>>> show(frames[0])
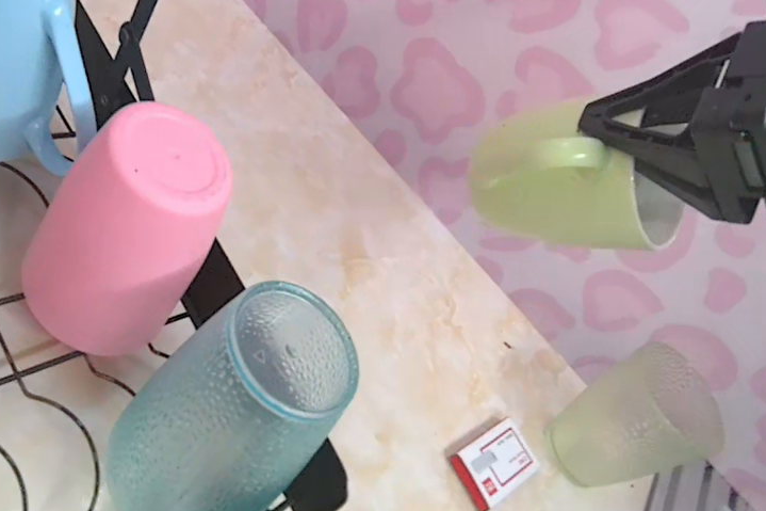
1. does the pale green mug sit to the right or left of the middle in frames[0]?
Right
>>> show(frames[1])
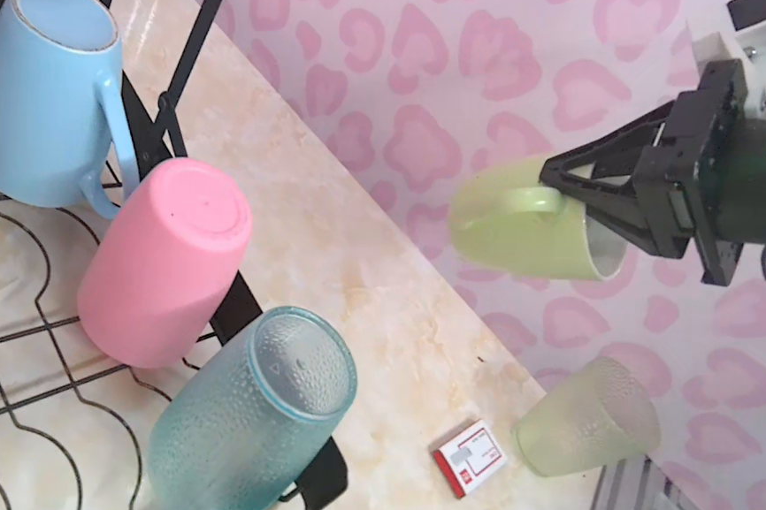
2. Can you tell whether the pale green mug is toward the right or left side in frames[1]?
Right
